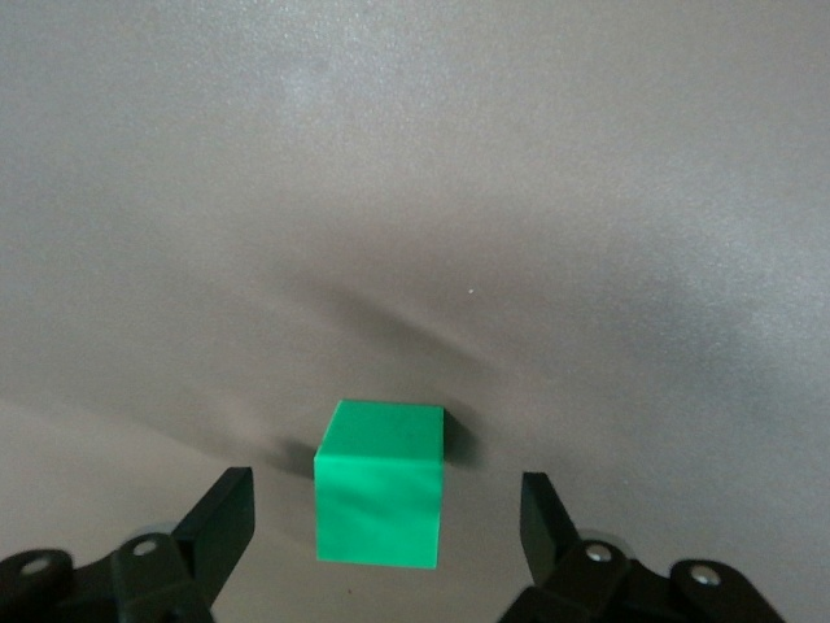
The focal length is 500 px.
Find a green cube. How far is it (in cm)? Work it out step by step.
Position in the image: (380, 499)
Edges: (372, 564), (383, 402)
Span in pixels = sqrt((383 - 372)^2 + (564 - 402)^2) = 162 px
True span: about 4.6 cm
Depth = focal length * true span / span in pixels = 500 * 4.6 / 162 = 14.2 cm
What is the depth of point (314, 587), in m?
0.177
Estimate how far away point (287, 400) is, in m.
0.158
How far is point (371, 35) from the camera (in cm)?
12.8
